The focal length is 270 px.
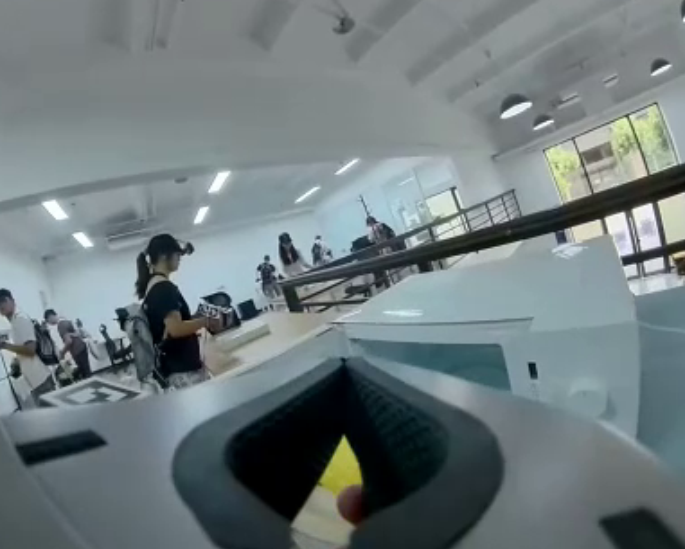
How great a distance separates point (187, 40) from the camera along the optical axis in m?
1.926

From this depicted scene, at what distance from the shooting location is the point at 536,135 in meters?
4.581

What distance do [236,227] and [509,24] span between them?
230.72 inches

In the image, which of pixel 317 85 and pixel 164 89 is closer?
pixel 164 89

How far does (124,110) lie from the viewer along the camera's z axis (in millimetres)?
1678

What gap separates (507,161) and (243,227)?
5.701 meters

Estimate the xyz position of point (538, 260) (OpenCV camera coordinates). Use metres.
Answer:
(0.338, -0.015, 0.409)

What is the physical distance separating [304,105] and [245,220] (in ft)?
9.053

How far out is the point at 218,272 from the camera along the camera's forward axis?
15.933 feet

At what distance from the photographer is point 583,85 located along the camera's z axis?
137.10 inches

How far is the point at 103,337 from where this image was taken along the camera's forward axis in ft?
15.562

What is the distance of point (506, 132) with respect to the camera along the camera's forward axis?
4.863m

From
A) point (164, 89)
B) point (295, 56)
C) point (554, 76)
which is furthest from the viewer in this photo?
point (554, 76)

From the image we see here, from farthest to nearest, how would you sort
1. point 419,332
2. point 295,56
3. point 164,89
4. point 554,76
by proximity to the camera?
point 554,76 > point 295,56 > point 164,89 > point 419,332

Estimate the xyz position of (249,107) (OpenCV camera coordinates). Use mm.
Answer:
(-984, -1696, 2380)

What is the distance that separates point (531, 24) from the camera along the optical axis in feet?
8.464

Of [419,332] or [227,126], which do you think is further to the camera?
[227,126]

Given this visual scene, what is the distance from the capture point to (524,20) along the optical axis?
2.510m

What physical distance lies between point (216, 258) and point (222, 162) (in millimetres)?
3010

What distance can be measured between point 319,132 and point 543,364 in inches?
126.76

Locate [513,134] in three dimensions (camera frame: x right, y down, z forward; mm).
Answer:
(3754, -2941, 4789)

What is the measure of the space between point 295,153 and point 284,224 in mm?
2543
